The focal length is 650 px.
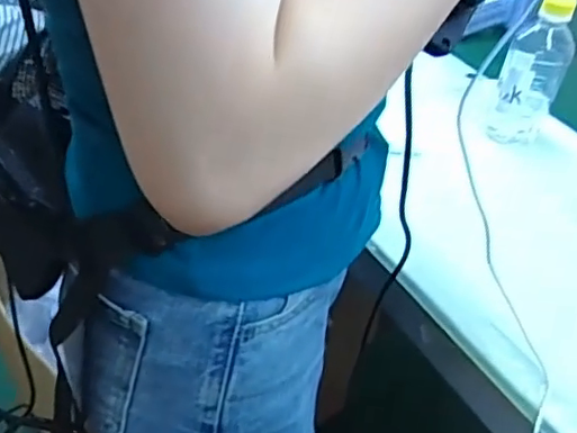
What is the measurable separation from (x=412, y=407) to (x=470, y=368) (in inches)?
27.49

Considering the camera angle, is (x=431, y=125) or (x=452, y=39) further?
(x=431, y=125)

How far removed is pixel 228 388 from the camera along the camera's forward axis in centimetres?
40.8

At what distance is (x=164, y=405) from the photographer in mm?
422

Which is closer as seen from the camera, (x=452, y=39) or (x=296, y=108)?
(x=296, y=108)

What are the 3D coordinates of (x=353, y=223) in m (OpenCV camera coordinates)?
(0.043, 0.007, 0.450)

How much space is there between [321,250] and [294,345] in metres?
0.07

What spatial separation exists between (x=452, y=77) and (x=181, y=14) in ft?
2.43

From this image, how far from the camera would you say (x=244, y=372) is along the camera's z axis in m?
0.41

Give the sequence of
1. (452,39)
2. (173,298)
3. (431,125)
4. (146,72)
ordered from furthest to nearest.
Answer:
(431,125) > (173,298) > (452,39) > (146,72)

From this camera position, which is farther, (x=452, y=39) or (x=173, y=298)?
(x=173, y=298)

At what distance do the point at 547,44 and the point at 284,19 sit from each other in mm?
547

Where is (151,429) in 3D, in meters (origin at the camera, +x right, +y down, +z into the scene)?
(-0.098, 0.151, 0.436)

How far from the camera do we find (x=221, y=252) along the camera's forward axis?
38.0 cm

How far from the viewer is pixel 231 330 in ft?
1.28

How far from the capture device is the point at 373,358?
4.131 ft

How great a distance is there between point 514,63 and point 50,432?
0.58 m

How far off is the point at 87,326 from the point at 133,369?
0.04 m

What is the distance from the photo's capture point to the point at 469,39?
3.453 feet

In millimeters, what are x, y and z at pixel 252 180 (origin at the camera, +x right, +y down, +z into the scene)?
(-14, -13, 251)

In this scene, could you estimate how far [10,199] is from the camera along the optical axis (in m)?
0.43

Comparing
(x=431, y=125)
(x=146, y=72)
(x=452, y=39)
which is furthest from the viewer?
(x=431, y=125)

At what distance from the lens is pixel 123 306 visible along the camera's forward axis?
386mm
